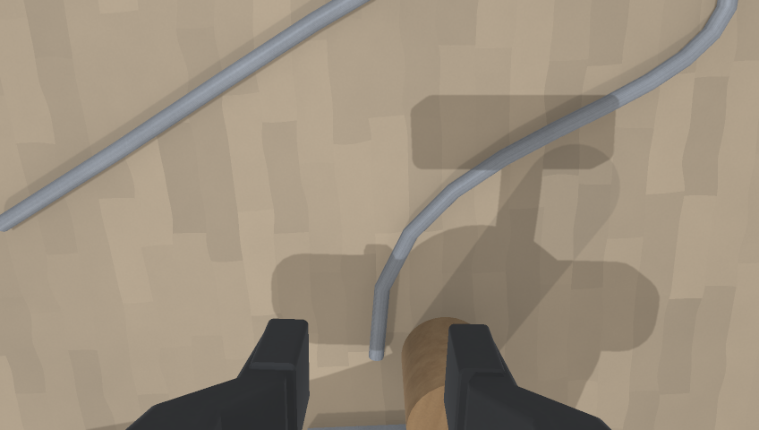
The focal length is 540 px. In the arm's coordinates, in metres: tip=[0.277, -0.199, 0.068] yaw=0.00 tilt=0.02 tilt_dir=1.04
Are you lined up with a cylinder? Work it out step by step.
Cylinder: at (426, 374)
Spot straight below the gripper: (378, 231)
Offset right in the picture: about 0.019 m
Offset up in the picture: about -0.042 m
Picture right, in the arm's axes = (cos(yaw), sin(yaw)) = (cos(0.00), sin(0.00)) = (1.000, 0.000)
Picture up, in the arm's axes = (-sin(yaw), cos(yaw)) = (0.000, 1.000)
Move = offset right * picture right + offset up * picture up = 0.019 * (1.000, 0.000) + (-0.042) * (0.000, 1.000) = (0.019, -0.042) m
Goal = tip + move = (0.277, -0.199) + (0.019, -0.042) = (0.296, -0.241) m
Length of the move = sqrt(0.019^2 + (-0.042)^2) = 0.046 m
Lined up (within 0.02 m)? 0.046 >= 0.02, so no
